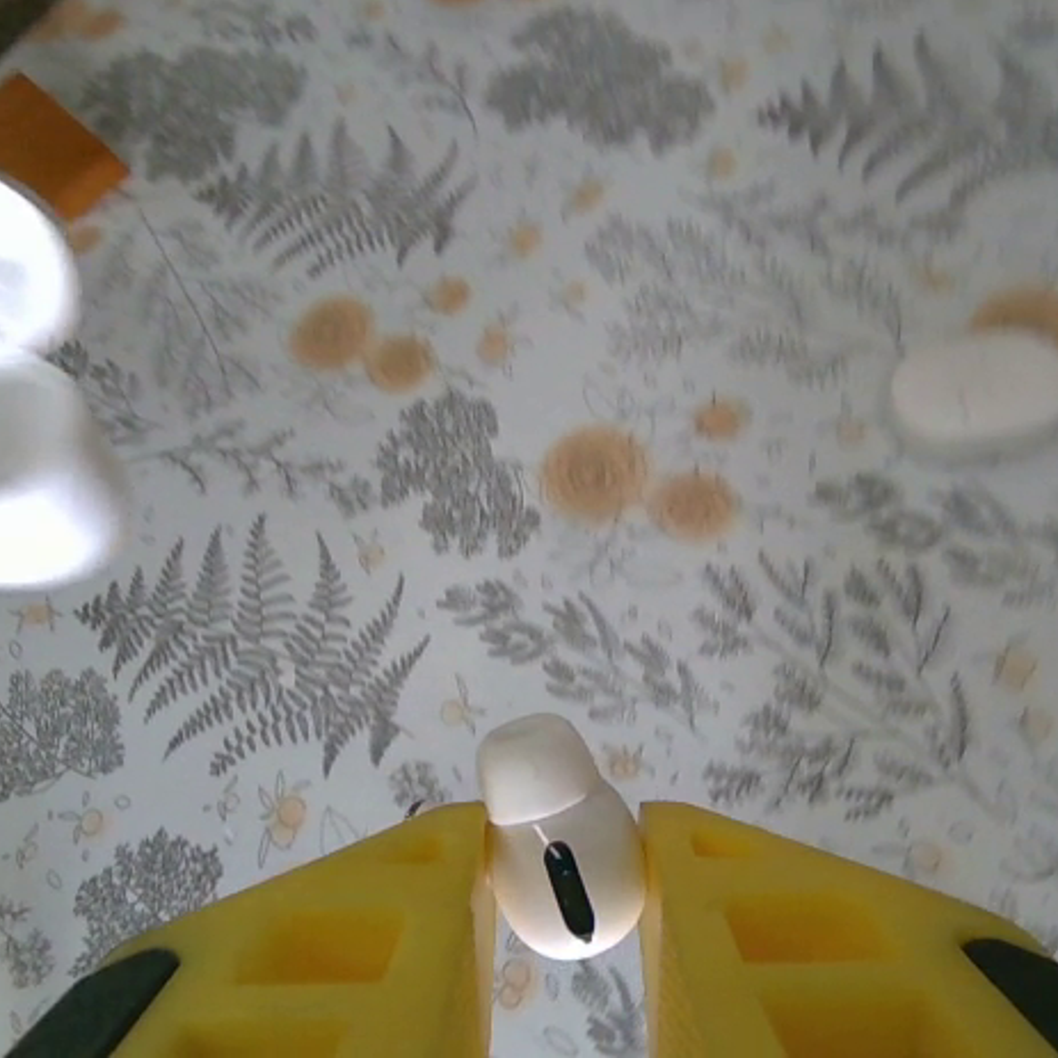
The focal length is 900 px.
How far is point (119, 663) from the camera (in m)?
0.358
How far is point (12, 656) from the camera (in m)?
0.370
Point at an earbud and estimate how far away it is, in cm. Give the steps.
Pixel: (565, 862)
Endpoints: (536, 717), (584, 959)
Span in pixels = sqrt((584 - 536)**2 + (959 - 717)**2) = 247 px
Actual span ~ 2.3 cm
Depth = focal length * actual span / span in pixels = 900 * 2.3 / 247 = 8.4 cm
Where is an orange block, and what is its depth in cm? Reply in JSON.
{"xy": [17, 131], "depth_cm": 50.1}
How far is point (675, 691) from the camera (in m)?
0.306
